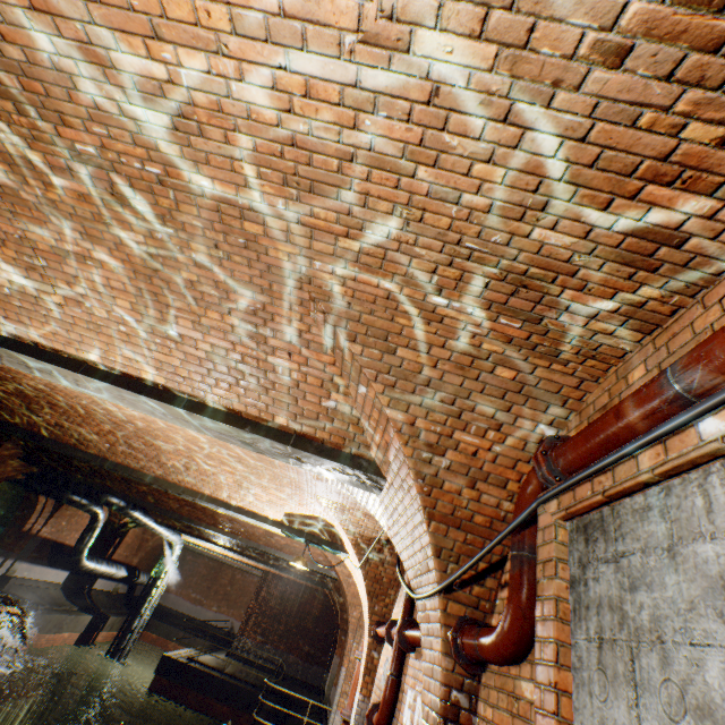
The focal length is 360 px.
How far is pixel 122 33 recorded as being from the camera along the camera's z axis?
5.33 ft

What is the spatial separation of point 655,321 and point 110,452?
975 centimetres

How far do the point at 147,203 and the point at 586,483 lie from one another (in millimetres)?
3178

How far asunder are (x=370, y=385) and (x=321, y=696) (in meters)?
20.8

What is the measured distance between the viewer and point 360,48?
1391 millimetres

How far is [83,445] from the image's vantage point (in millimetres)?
8273

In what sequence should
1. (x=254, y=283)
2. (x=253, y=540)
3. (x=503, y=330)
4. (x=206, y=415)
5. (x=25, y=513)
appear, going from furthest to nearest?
1. (x=25, y=513)
2. (x=253, y=540)
3. (x=206, y=415)
4. (x=254, y=283)
5. (x=503, y=330)

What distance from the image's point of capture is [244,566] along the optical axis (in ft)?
80.4

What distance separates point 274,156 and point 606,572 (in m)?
2.63

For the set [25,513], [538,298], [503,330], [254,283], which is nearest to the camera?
[538,298]

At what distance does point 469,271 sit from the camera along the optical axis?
6.84ft

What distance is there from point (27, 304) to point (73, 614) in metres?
20.2

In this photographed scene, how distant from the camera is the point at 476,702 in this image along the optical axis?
2.71 m

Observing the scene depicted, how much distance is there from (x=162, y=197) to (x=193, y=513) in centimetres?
1226

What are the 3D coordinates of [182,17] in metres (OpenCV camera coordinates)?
(-0.74, -1.42, 1.50)

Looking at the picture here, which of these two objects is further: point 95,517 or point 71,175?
point 95,517

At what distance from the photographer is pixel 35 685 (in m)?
15.7

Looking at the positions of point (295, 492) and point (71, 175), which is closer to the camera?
point (71, 175)

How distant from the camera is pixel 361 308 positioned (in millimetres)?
2545

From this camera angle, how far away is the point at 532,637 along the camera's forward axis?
7.24 ft

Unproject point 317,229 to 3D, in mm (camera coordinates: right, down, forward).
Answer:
(-269, -799, 2176)

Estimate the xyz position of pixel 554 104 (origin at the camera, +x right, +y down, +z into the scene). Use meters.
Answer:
(0.72, -0.96, 1.35)

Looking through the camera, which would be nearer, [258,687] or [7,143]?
[7,143]
